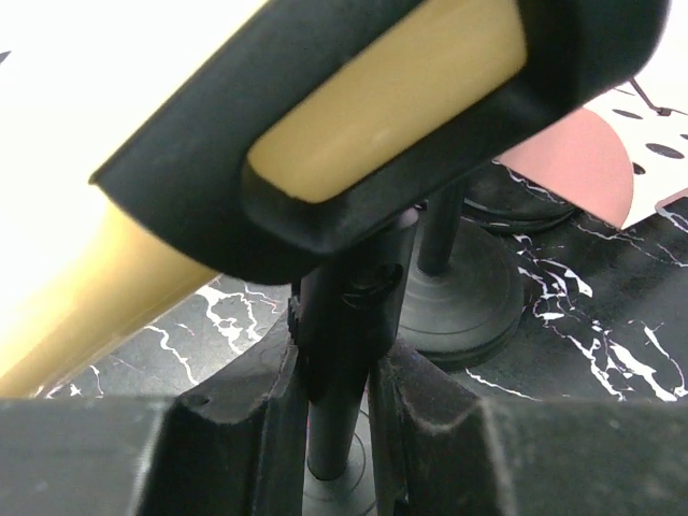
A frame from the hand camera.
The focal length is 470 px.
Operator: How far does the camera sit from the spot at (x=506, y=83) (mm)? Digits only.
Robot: 54
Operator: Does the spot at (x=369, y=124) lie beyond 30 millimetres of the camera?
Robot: Yes.
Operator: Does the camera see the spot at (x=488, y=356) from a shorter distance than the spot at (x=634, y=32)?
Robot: No.
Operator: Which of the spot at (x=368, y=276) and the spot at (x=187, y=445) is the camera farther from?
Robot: spot at (x=368, y=276)
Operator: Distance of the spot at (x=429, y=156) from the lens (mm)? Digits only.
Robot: 61
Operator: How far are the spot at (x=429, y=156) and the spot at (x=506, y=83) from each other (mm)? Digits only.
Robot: 13
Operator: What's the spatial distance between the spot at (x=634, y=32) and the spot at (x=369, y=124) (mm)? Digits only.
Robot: 30
